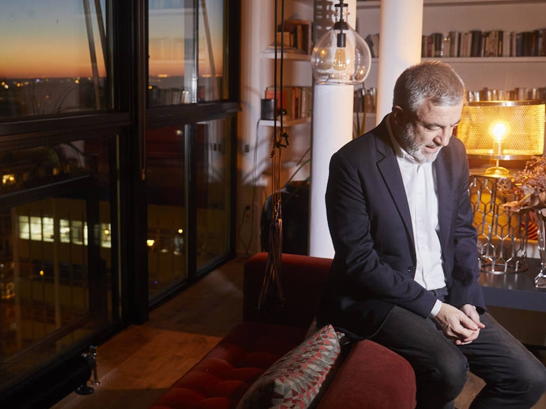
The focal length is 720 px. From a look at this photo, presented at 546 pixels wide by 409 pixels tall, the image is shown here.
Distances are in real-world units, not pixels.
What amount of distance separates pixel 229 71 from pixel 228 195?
101 cm

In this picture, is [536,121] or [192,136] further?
[192,136]

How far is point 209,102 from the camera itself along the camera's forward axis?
5497mm

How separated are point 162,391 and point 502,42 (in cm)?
472

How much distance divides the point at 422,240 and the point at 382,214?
20 cm

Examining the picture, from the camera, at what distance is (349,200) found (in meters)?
2.42

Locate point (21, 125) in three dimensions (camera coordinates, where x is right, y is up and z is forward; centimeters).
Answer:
(-113, 36, 326)

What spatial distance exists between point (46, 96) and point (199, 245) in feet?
7.55

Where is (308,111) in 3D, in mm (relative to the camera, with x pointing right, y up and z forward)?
(311, 820, 6322)

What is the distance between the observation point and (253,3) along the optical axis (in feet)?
18.8

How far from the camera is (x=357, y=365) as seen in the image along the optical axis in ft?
6.98

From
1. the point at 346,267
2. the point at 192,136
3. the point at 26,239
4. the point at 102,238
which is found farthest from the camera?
the point at 192,136

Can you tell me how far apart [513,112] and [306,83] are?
323cm

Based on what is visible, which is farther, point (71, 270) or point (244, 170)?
point (244, 170)

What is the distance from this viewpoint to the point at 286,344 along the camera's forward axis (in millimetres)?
2873

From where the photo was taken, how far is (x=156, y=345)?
4100mm

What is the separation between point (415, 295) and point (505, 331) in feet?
1.30

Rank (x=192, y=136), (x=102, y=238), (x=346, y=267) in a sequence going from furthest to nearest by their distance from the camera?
(x=192, y=136)
(x=102, y=238)
(x=346, y=267)

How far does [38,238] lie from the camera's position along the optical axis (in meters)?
3.60

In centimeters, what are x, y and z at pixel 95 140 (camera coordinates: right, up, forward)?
(-98, 35, 398)

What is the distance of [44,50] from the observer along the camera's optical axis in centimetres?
354

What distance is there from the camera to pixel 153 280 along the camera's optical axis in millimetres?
4890

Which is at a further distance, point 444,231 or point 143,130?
point 143,130
